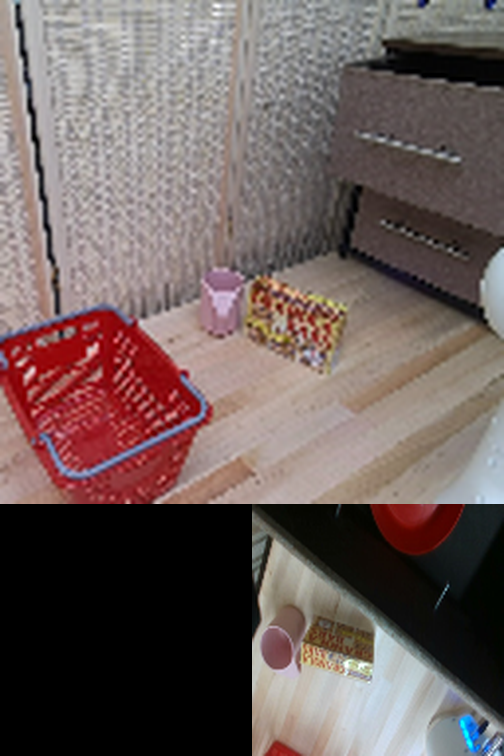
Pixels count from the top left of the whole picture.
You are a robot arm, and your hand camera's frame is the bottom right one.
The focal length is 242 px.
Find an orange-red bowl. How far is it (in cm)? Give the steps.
Position in the image: (418, 522)
Edge pixels: (378, 529), (451, 529)
Apparent size = 451 − 378 = 73 px
Physical size ≈ 9.1 cm
Distance = focal length × physical size ÷ apparent size = 242 × 9.1 ÷ 73 = 30.2 cm
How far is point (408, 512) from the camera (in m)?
0.327
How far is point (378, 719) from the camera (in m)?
0.631
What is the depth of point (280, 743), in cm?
66.6
